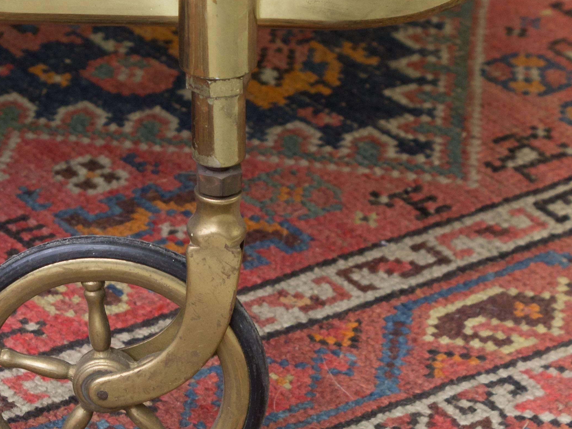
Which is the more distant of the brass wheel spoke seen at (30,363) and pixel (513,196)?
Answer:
pixel (513,196)
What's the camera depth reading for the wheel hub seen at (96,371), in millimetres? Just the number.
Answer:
626
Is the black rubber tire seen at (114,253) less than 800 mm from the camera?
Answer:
Yes.
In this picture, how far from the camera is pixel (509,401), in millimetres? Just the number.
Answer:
707
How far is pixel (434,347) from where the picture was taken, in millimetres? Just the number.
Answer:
733
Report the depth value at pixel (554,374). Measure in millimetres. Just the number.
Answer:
720
